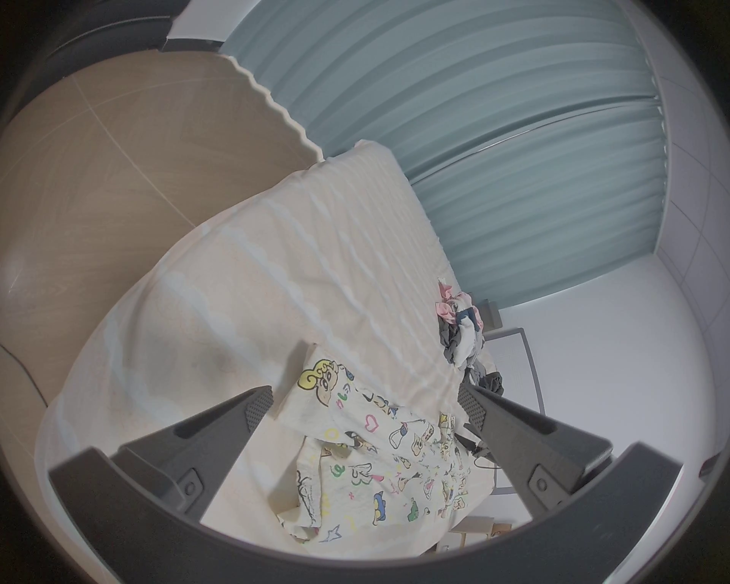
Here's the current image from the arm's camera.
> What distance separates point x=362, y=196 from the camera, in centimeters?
44.8 centimeters
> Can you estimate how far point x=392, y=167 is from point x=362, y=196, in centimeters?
56.1 centimeters
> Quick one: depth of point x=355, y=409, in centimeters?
18.6 centimeters
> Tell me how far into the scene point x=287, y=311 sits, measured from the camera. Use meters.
0.193 meters
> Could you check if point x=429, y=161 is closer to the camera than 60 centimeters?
No
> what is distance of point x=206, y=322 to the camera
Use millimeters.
127 millimeters
